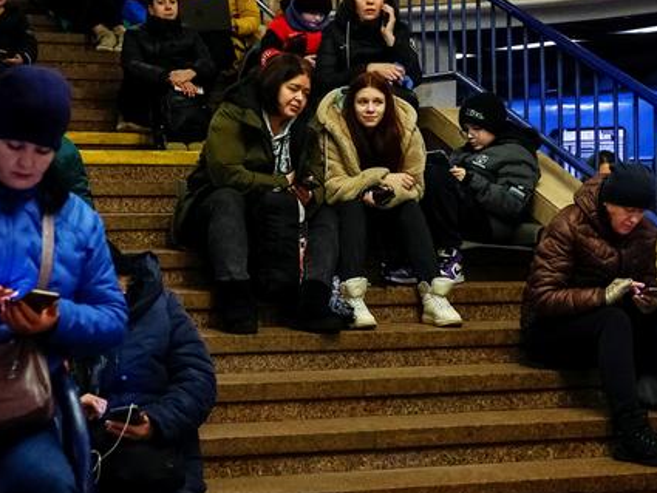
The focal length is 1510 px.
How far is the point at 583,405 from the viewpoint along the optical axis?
244 inches

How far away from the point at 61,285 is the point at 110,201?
3709mm

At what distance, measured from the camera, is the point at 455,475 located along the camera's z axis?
217 inches

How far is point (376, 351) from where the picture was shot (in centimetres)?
627

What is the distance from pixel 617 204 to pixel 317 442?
1.47 m

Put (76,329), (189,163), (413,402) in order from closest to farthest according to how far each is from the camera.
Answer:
(76,329), (413,402), (189,163)

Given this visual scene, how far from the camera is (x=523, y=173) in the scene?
723 centimetres

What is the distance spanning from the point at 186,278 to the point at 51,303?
323cm

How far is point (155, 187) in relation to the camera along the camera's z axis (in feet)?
24.5

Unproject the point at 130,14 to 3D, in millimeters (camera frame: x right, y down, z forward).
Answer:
(-1312, -1542, 10127)

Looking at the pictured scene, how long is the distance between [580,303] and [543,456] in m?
0.61

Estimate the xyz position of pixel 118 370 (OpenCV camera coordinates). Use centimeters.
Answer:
(-65, 38, 475)

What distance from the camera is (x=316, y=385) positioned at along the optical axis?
19.3 feet

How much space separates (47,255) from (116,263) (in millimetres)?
1214

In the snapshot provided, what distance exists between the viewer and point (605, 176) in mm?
5903

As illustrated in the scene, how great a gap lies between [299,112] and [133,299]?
2059 mm

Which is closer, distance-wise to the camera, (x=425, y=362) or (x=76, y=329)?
(x=76, y=329)

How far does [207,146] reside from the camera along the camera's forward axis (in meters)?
6.43

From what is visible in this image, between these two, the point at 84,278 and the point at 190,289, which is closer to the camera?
the point at 84,278

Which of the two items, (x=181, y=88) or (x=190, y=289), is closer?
(x=190, y=289)

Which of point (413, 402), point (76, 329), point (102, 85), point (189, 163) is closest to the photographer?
point (76, 329)

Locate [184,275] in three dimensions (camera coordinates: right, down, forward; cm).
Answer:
(-63, 13, 669)

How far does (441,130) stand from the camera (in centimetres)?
816
